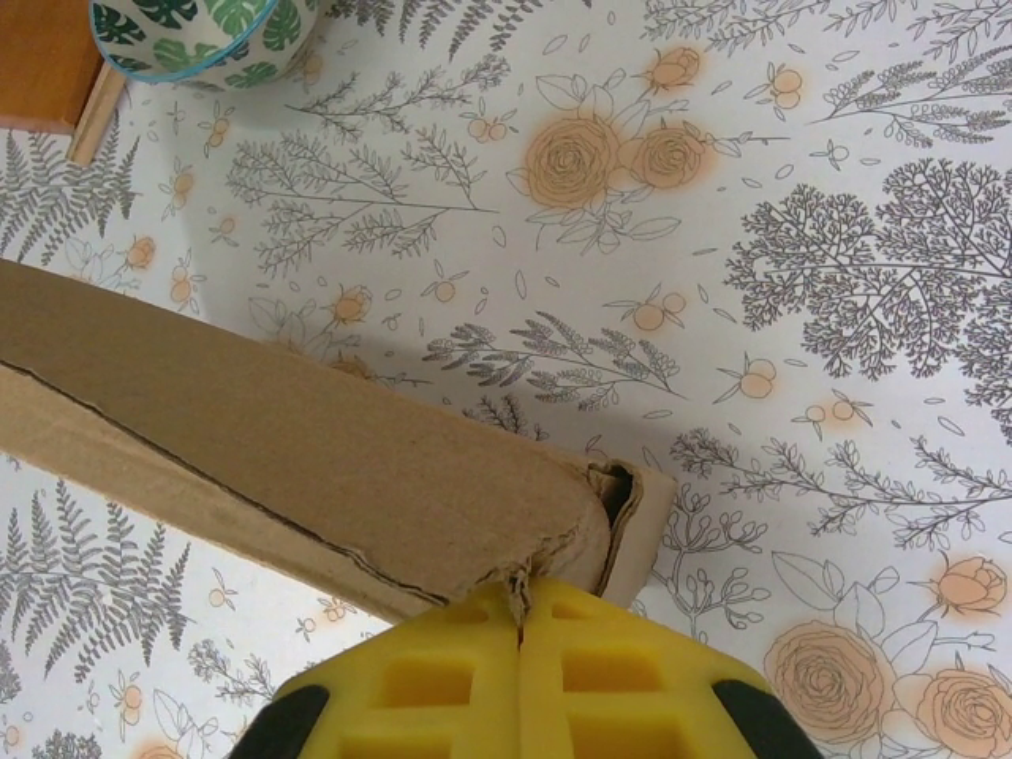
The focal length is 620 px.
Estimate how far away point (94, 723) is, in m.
0.299
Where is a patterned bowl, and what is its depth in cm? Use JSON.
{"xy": [201, 43], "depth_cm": 32.5}
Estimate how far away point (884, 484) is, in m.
0.211
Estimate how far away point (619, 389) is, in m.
0.244
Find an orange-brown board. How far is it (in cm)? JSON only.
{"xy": [51, 62], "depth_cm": 35.5}
